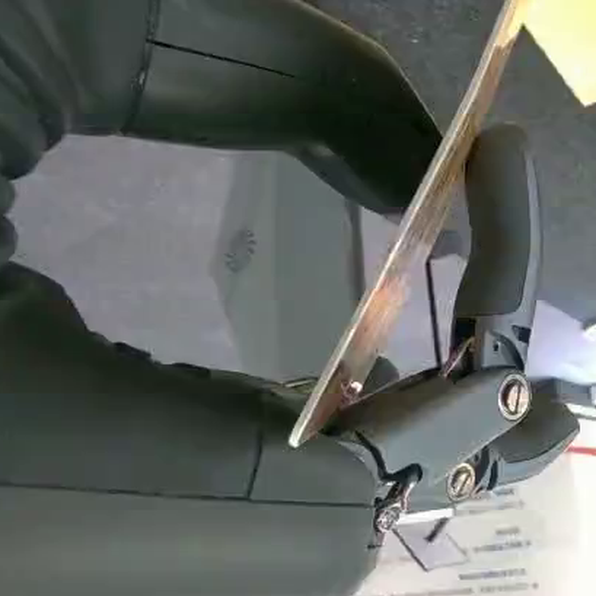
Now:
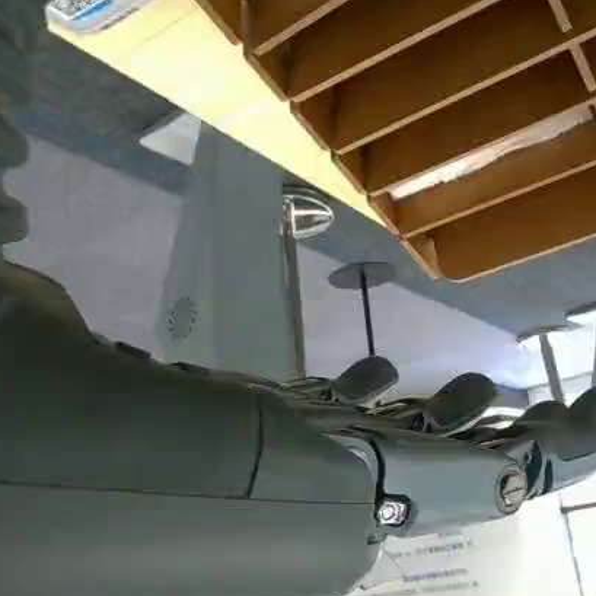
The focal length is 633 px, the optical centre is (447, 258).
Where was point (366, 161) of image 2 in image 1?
out of view
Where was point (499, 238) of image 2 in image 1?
out of view
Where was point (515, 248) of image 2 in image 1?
out of view
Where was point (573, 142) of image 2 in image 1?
out of view
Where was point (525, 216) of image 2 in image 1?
out of view
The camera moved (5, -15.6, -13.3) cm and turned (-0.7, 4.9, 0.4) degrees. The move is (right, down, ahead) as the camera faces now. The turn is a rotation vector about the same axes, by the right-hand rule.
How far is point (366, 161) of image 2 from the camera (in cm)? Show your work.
Match in image 1: out of view, so can't triangulate
Depth by eye ~ 26.7 cm
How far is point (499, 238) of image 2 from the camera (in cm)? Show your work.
Match in image 1: out of view, so can't triangulate
Depth by eye ~ 29.0 cm
